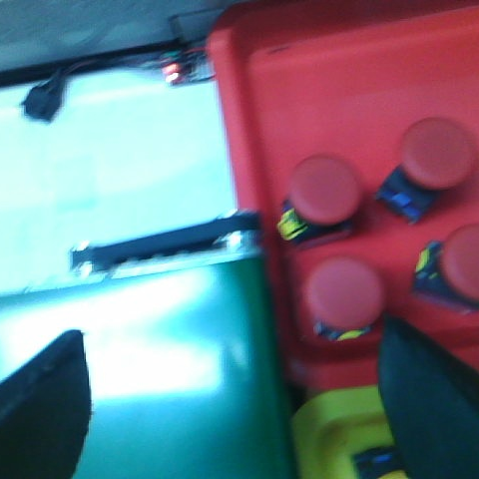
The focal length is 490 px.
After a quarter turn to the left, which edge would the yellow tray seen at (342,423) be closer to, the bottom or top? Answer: top
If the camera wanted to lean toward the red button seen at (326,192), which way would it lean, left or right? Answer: right
